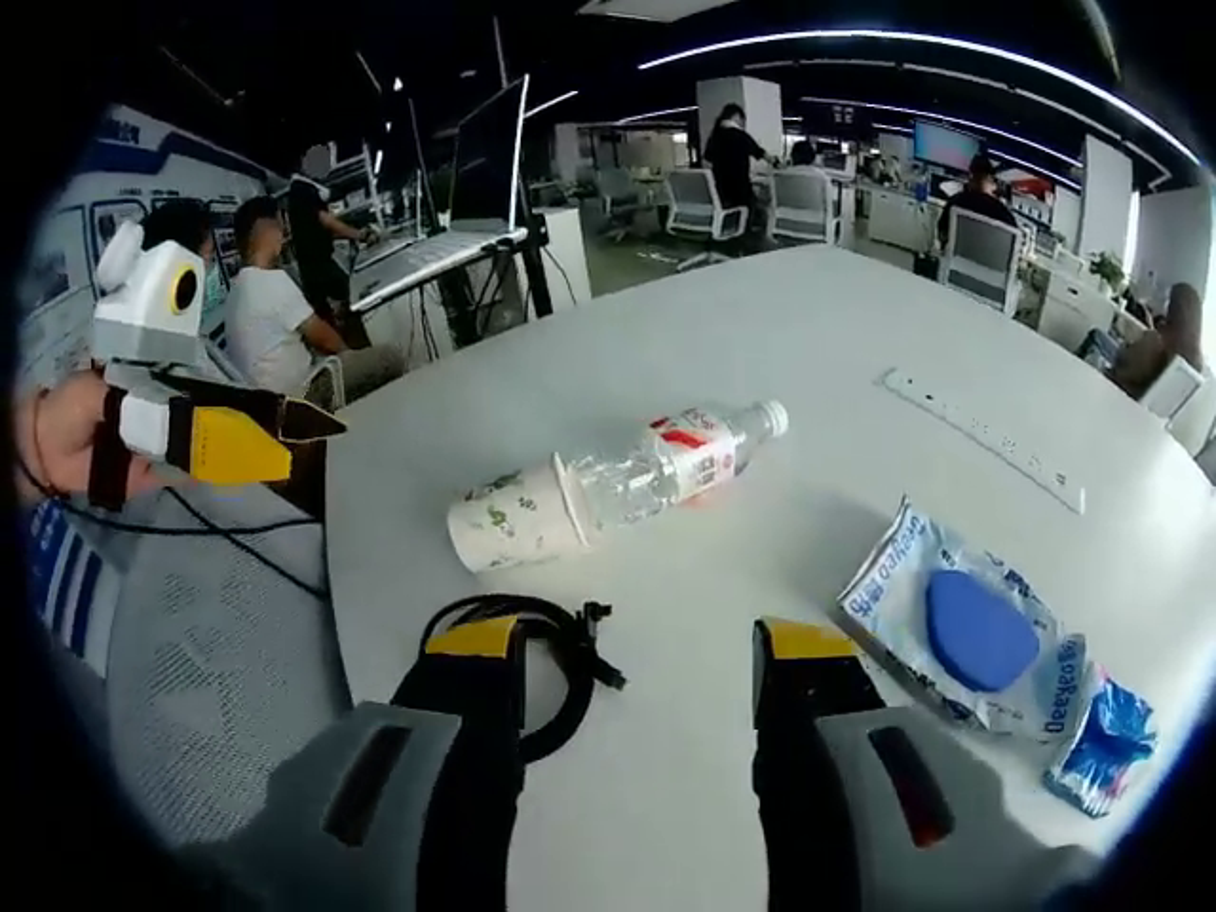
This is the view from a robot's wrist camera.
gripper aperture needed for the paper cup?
5.6 centimeters.
